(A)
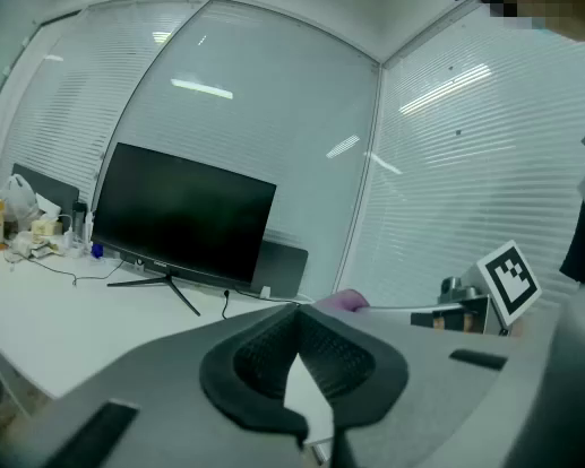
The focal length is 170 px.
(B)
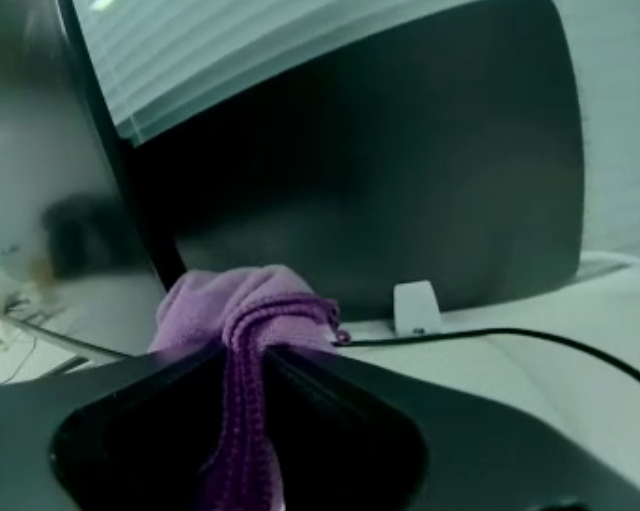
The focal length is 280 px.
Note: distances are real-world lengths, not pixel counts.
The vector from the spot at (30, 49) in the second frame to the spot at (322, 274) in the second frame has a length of 27 cm.
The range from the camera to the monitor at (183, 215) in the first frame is 50 cm.
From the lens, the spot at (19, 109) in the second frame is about 8 cm away.
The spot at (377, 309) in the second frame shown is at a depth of 28 cm.
